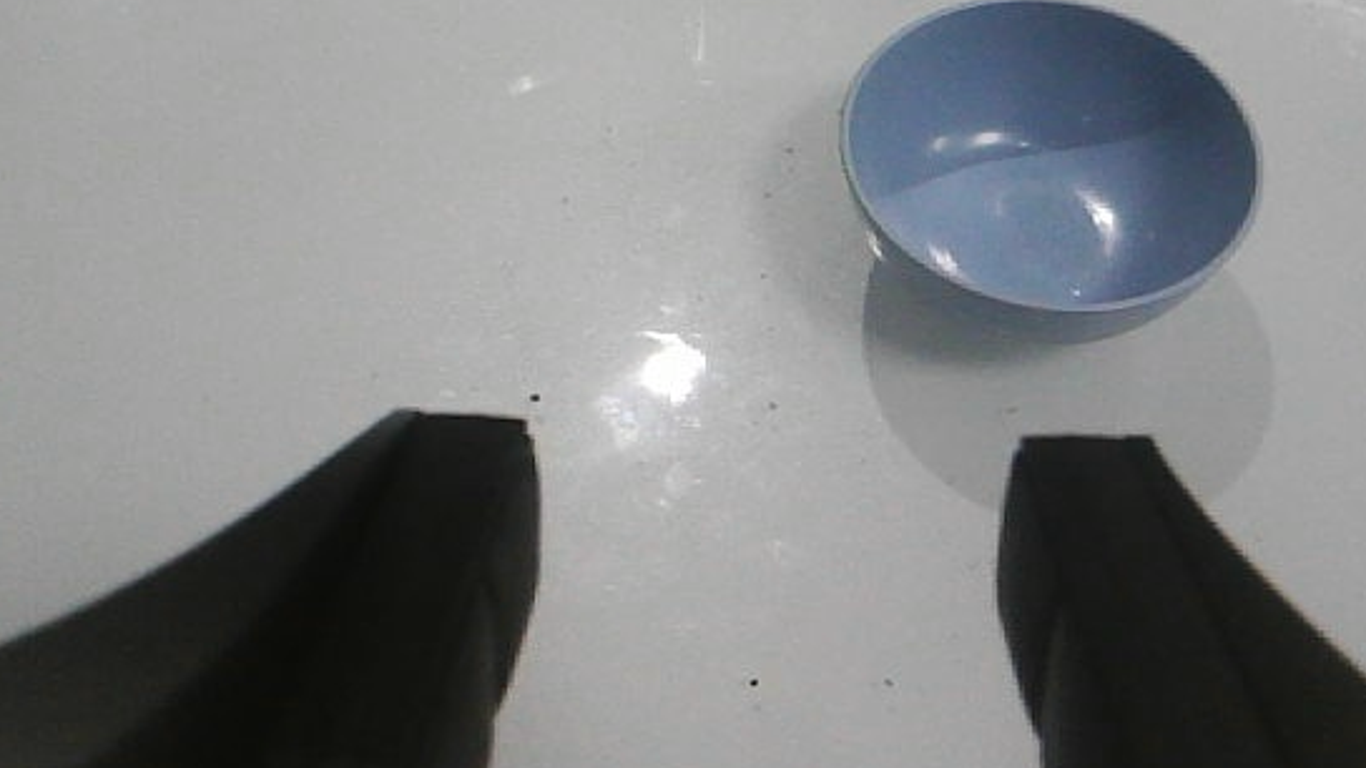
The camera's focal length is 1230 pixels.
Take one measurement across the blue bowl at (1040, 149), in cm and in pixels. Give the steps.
True span ≈ 13.3 cm
Opposite edges: (864, 68), (1235, 245)
Apparent span = √((1235 − 864)² + (245 − 68)²) = 411 px
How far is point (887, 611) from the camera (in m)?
0.36
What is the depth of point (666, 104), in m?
0.48
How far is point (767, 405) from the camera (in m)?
0.40
